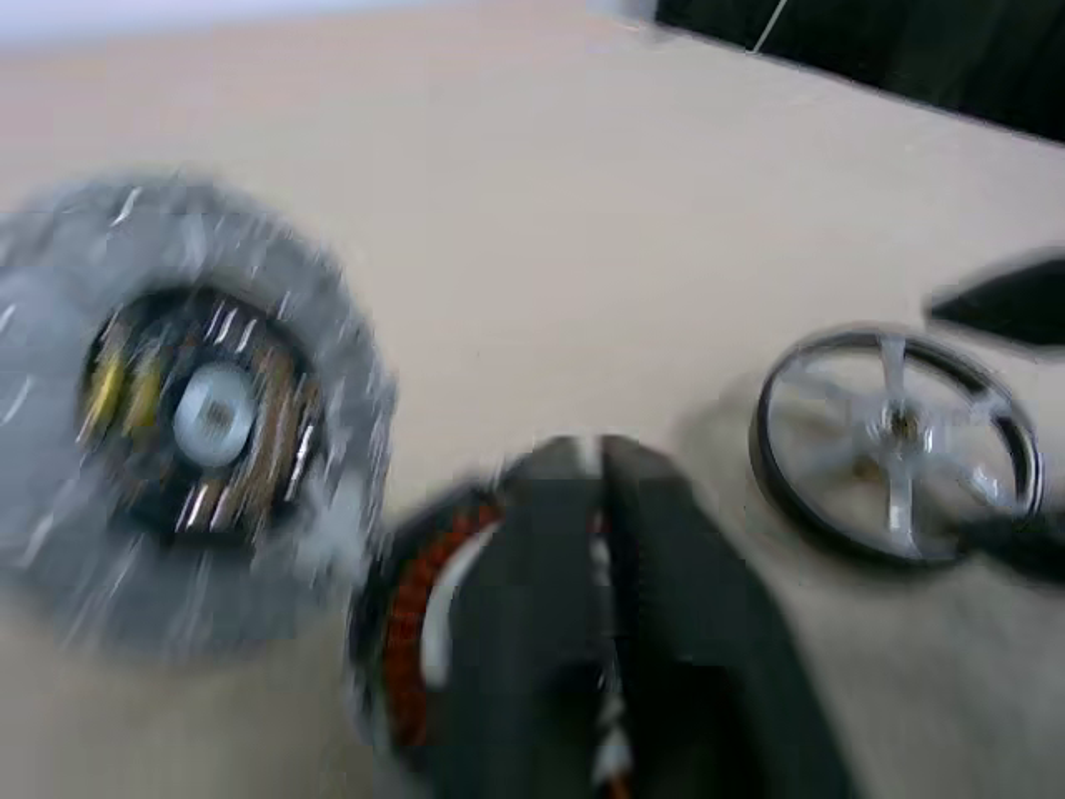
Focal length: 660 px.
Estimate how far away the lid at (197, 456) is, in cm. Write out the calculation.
Real size ≈ 9.5 cm
Edge pixels: (197, 180), (197, 656)
Size in pixels = 656 - 180 = 476 px
Depth = focal length · real size / size in pixels = 660 · 9.5 / 476 = 13.2 cm
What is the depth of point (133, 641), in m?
0.108
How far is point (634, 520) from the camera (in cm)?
7.3
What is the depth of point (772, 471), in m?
0.205
